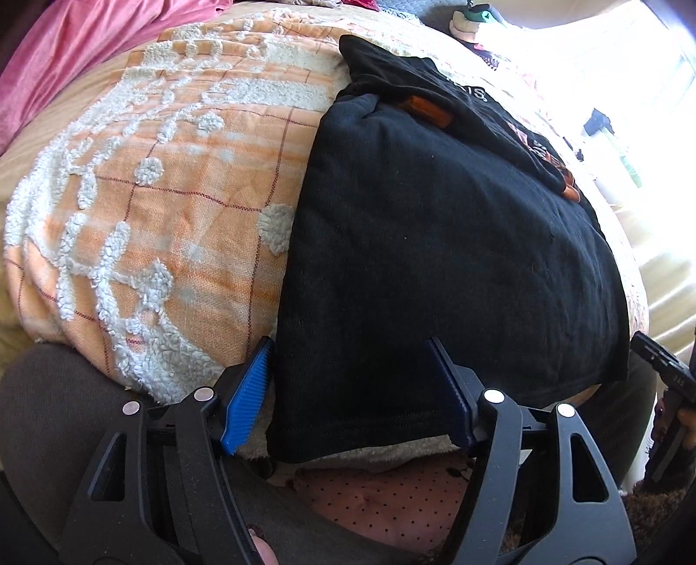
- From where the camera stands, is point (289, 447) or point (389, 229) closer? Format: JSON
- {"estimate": "point (289, 447)"}
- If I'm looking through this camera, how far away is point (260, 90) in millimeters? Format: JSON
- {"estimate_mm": 179}
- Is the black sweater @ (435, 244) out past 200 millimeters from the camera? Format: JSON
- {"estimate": false}
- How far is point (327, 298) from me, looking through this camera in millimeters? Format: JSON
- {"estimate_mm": 112}
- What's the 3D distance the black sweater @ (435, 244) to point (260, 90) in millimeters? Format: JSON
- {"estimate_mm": 191}
